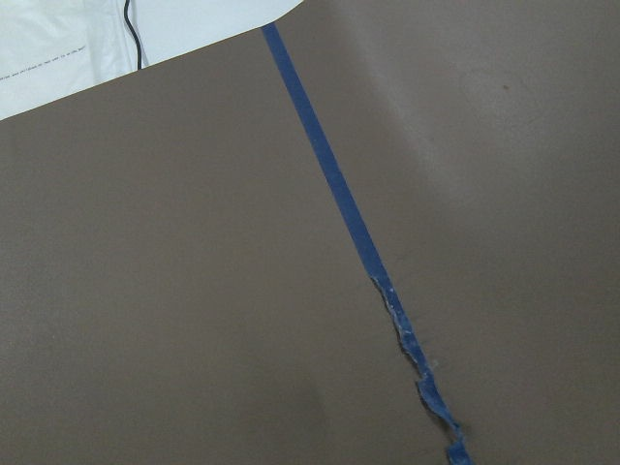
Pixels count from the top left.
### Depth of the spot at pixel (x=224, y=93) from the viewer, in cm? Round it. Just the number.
31

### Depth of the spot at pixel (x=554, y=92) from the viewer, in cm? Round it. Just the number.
28

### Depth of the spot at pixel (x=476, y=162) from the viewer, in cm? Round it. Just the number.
27

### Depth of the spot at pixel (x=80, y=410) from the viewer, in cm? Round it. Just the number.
24

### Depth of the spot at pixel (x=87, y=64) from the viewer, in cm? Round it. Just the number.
47

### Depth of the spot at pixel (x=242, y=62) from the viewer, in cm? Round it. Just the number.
31

